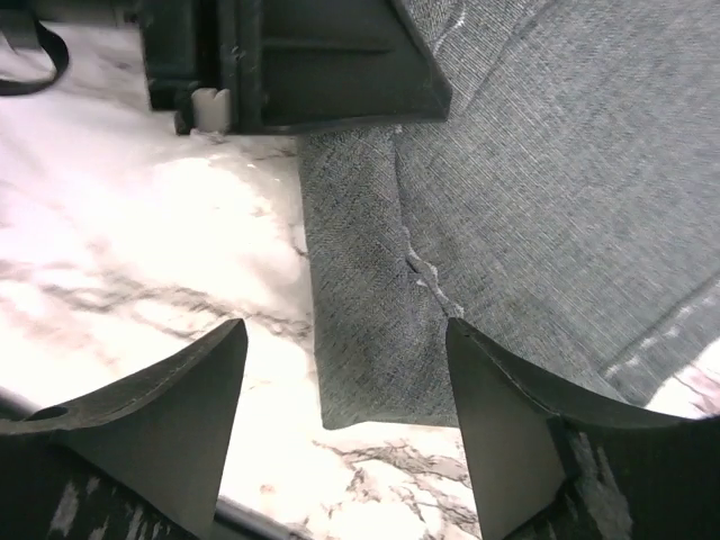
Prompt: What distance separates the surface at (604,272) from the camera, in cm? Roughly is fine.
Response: 21 centimetres.

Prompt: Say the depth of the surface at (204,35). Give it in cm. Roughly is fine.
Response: 10 centimetres.

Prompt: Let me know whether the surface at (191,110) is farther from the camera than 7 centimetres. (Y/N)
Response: Y.

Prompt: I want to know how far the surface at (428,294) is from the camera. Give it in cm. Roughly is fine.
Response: 21 centimetres.

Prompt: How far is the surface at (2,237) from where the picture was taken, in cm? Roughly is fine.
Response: 20 centimetres.

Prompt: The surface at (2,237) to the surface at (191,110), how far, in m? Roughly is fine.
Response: 0.16 metres.

